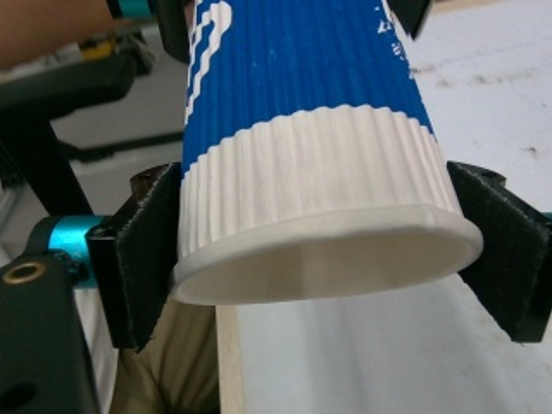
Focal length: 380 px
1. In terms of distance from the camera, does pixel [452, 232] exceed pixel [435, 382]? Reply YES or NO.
NO
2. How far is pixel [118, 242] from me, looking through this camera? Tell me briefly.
7.5 centimeters.
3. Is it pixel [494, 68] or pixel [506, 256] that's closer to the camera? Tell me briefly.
Pretty sure it's pixel [506, 256].
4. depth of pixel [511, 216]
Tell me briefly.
Looks like 8.1 centimeters.
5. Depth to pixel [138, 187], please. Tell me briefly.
Depth: 9.3 centimeters.
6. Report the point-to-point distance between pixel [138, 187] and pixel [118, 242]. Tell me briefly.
2.2 centimeters or so.
